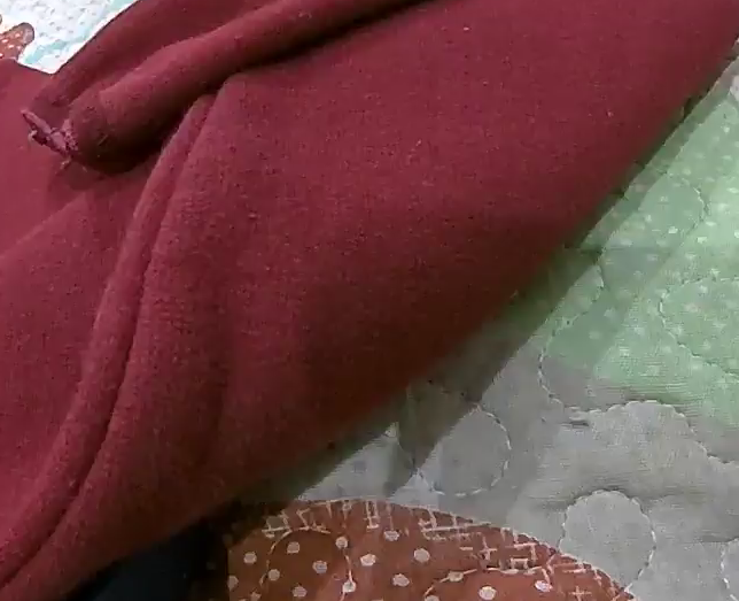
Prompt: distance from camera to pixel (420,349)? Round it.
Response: Approximately 10 centimeters.

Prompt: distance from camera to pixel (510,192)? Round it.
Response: Approximately 11 centimeters.

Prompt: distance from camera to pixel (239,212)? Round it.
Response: Approximately 10 centimeters.

